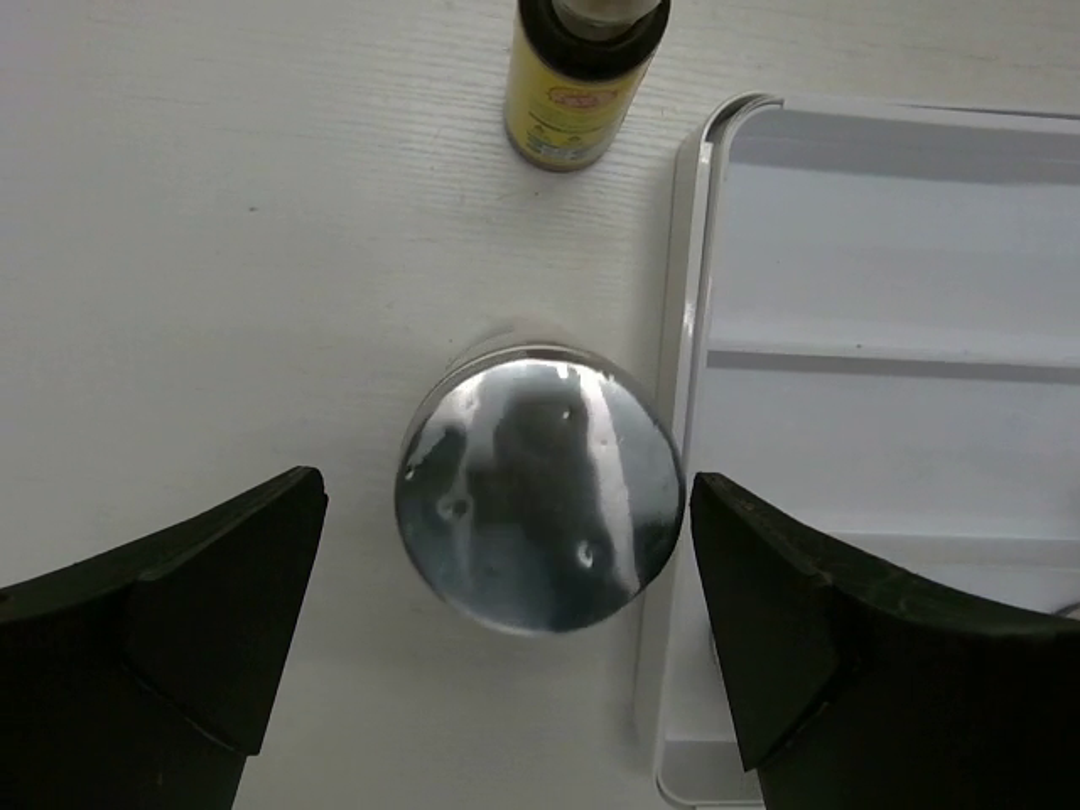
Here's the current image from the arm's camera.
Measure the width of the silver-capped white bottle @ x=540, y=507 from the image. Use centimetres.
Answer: Around 5.5 centimetres
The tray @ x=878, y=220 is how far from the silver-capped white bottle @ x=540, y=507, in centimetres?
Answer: Around 21.2 centimetres
